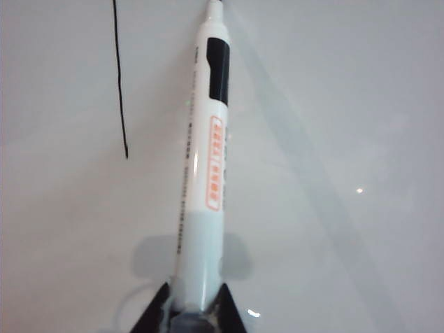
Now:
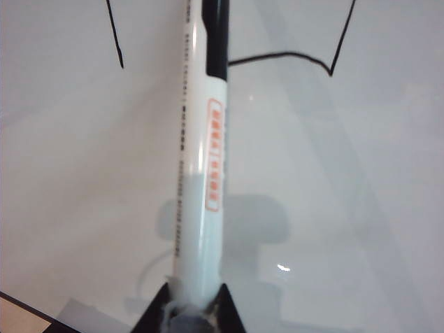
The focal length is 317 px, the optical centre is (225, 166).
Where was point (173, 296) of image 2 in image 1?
on the gripper
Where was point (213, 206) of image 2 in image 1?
moved
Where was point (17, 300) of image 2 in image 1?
out of view
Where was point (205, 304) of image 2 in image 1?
moved
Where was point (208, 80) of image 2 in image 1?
moved
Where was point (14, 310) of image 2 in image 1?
out of view
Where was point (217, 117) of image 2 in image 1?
moved
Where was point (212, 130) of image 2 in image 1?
moved
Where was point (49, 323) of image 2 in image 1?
out of view
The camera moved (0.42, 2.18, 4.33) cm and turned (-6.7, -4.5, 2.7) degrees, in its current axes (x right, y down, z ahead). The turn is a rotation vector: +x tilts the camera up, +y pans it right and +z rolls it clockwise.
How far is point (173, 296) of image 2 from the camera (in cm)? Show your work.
Same point in image 1: it moves with the camera, so can't triangulate
Estimated depth: about 8.8 cm
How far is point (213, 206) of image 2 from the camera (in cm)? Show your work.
Same point in image 1: it moved, so can't triangulate
Estimated depth: about 9.4 cm
